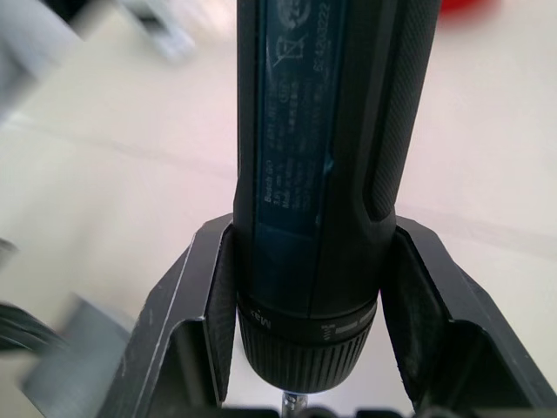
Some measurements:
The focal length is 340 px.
Need the closer of the point at 279,205 and the point at 305,373 to the camera. the point at 279,205
Find the depth of the point at 328,252. No need to be exact. approximately 67 millimetres
I'd like to know the distance between the point at 325,387 and the point at 295,330. No need to be exact. approximately 27 millimetres
Based on this photo, what's the distance between the point at 328,252 and the point at 305,373? No need to be exact. approximately 38 millimetres
How much is the distance from the point at 257,266 to the point at 279,205? No need to be exact. approximately 17 millimetres
The point at 295,330 — depth? No need to be exact. approximately 78 millimetres
